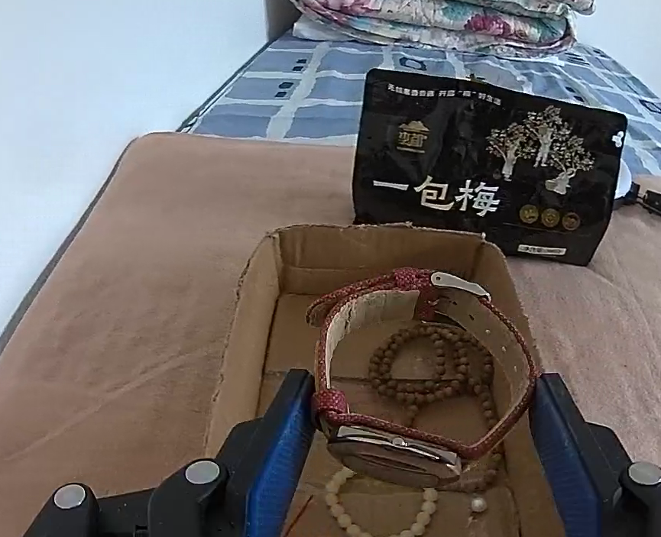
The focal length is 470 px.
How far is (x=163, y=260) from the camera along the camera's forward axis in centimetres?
40.8

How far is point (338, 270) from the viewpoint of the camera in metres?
0.360

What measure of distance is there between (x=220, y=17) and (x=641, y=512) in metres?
0.884

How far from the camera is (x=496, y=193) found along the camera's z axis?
392mm

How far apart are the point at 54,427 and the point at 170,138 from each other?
382mm

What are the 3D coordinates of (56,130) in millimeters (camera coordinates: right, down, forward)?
(-276, -130, 394)

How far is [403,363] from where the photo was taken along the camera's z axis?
318 mm

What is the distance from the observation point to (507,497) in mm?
237

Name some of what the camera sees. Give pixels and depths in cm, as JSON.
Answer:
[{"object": "red-strapped watch", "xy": [403, 444], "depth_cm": 10.4}, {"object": "loose pearl", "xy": [477, 504], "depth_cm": 23.5}, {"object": "black snack bag", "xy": [486, 183], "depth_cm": 39.1}, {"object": "open cardboard box", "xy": [246, 314], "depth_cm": 29.6}]

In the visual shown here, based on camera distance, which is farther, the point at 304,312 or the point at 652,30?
the point at 652,30

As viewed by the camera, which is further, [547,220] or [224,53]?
[224,53]

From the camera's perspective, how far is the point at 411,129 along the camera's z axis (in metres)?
0.385

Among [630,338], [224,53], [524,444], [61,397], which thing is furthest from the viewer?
[224,53]

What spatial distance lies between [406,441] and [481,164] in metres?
0.330

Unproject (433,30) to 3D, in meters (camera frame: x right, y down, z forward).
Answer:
(0.227, -0.570, 1.008)

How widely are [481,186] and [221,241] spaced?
0.787ft

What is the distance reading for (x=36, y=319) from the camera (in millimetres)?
346

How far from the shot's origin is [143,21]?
50.7 centimetres
